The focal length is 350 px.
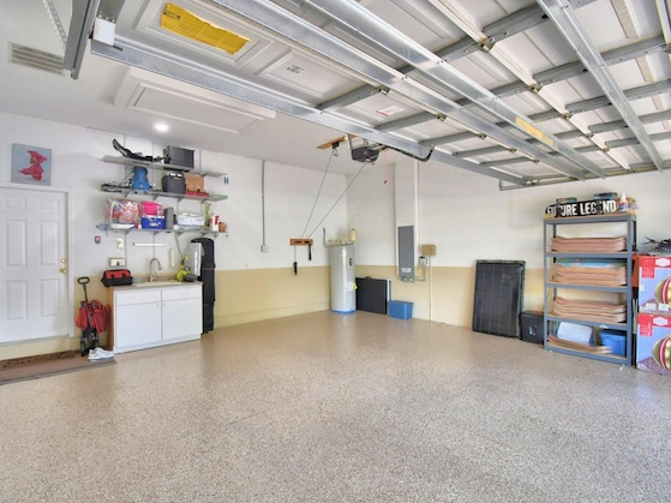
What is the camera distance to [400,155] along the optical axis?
662cm

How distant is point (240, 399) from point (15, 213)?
390 cm

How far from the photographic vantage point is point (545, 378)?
3811mm

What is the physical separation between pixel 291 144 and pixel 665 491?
537 cm

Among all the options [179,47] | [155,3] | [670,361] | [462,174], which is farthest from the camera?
[462,174]

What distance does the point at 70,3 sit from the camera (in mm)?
2332

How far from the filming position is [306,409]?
2993mm

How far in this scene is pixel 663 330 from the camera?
4.05 metres

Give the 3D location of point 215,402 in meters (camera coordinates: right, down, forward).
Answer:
(-1.08, 1.35, 3.11)

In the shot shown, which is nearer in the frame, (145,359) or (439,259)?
(145,359)

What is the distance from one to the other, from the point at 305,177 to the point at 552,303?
5.00 m

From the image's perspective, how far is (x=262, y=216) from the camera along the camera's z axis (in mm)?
6817

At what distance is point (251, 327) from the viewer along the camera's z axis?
245 inches

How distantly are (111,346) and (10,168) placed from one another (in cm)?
260

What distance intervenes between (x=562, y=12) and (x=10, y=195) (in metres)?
5.81

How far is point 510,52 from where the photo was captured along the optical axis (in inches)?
83.9

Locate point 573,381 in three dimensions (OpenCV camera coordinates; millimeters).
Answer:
(2411, 1321, 3745)

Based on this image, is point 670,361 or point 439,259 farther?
point 439,259

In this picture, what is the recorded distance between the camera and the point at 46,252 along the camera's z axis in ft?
15.0

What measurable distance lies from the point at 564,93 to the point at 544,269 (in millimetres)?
2964

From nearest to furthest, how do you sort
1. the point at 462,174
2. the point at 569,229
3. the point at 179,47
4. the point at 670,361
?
1. the point at 179,47
2. the point at 670,361
3. the point at 569,229
4. the point at 462,174

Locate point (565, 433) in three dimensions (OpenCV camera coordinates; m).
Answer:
(1.67, 1.33, 2.67)

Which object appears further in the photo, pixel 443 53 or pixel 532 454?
pixel 532 454
